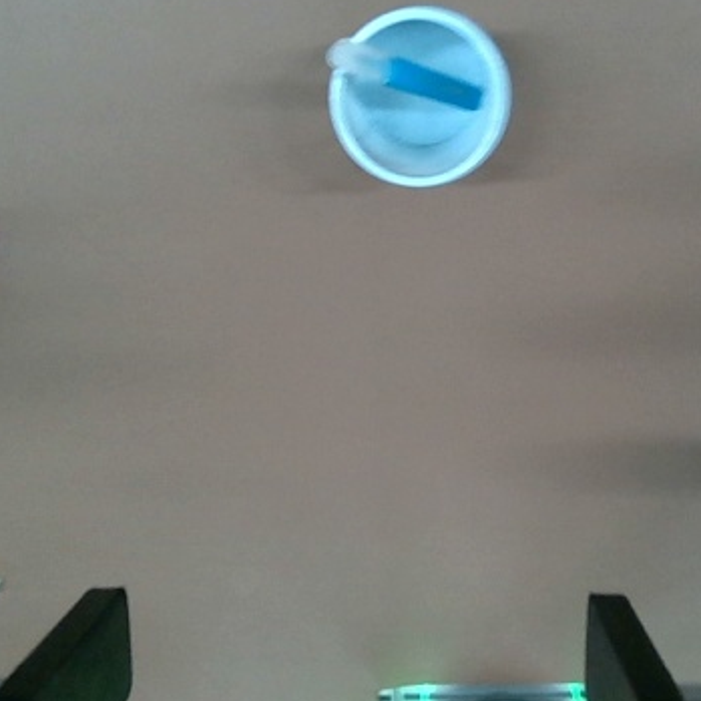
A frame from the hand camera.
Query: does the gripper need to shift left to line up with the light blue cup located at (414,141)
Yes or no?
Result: No.
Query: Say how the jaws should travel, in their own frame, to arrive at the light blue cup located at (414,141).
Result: 1.3 centimetres right, 14.1 centimetres up and 35.3 centimetres forward.
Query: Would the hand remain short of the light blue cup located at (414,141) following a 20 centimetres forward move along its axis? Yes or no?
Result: Yes.
